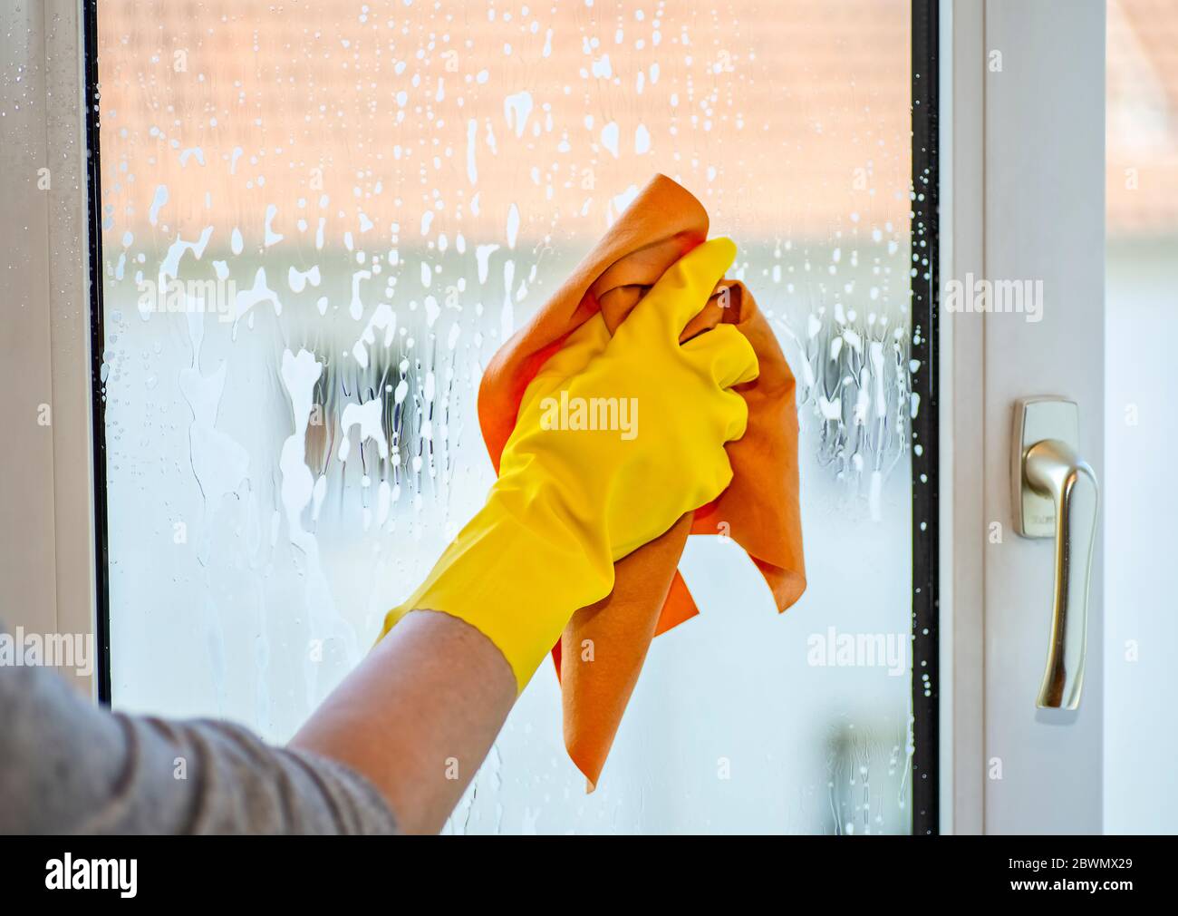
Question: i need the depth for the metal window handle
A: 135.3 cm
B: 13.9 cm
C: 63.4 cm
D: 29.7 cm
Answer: C

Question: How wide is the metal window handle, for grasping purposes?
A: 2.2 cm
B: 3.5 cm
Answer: B

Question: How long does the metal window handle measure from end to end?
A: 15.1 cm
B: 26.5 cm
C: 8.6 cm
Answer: A

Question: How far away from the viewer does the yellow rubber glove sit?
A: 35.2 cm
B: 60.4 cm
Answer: B

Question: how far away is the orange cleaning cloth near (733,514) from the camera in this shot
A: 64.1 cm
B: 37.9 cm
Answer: A

